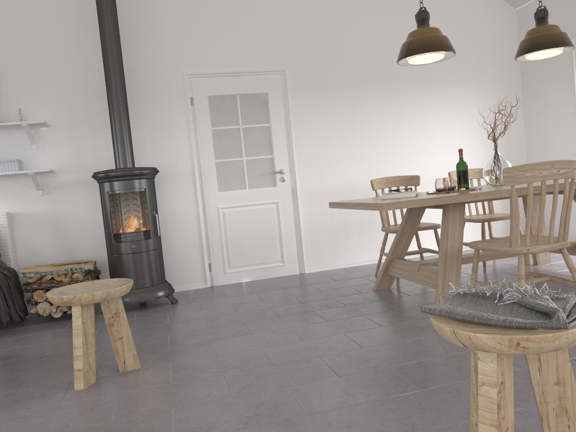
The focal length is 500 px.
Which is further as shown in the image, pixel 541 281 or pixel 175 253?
pixel 175 253

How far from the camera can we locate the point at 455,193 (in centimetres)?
326

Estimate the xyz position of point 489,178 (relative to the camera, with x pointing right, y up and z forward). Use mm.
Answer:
(1478, 279, 3666)

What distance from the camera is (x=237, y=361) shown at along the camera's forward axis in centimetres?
266

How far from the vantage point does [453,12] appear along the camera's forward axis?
214 inches

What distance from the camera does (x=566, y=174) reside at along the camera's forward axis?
8.59 ft

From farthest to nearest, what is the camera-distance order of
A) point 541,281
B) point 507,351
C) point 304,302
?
point 304,302 → point 541,281 → point 507,351

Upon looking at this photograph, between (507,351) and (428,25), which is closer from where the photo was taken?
(507,351)

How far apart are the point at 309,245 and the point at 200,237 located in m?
1.11

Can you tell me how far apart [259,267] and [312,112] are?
5.46 feet

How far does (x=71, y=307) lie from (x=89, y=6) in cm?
270

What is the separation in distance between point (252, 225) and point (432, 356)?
279 cm

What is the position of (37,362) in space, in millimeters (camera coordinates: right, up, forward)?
(-1502, -878, 2990)

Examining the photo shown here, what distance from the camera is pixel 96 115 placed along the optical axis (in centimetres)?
458

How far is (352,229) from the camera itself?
5.23 meters

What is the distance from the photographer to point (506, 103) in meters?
5.64

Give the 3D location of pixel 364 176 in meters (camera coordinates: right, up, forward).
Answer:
(0.81, 0.41, 5.25)

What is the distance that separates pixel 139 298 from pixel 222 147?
168cm

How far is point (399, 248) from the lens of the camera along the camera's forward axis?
393 cm

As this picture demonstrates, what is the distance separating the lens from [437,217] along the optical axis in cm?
547

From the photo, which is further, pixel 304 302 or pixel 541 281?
pixel 304 302

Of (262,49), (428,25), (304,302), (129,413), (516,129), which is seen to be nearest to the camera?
(129,413)

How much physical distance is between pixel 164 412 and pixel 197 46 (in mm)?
3638
